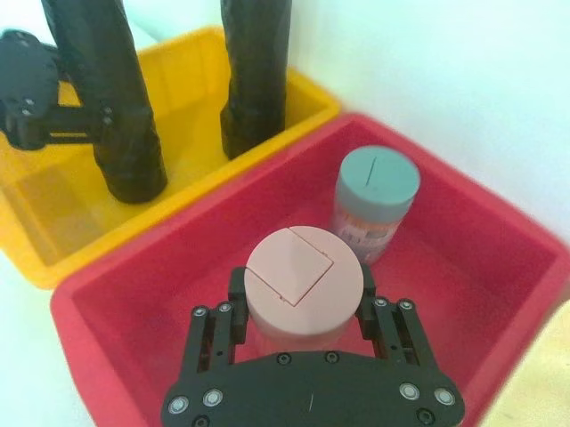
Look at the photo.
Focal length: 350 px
Prompt: Let me know the depth of the spot at pixel (431,407). Use cm.
Response: 9.7 cm, roughly.

Prompt: Say the depth of the spot at pixel (150,367). Use cm.
Response: 21.7 cm.

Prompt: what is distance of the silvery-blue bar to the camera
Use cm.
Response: There isn't a silvery-blue bar in this view.

